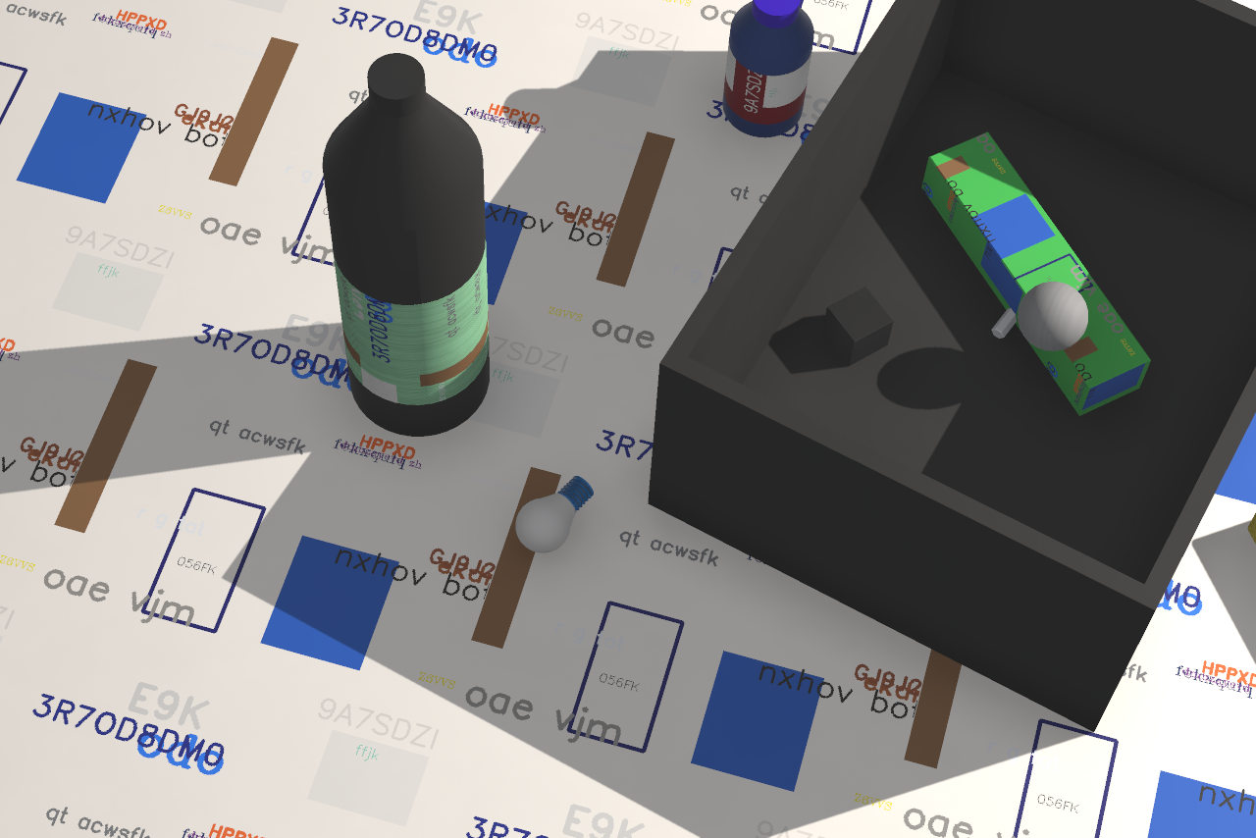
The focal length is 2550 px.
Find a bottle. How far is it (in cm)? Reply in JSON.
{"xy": [409, 253], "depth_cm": 139.5}
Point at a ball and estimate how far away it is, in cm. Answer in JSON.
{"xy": [1053, 316], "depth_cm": 154.2}
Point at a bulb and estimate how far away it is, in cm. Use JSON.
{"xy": [551, 516], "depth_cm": 151.7}
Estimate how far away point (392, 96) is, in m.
1.320
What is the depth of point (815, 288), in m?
1.635
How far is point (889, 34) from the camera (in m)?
1.527
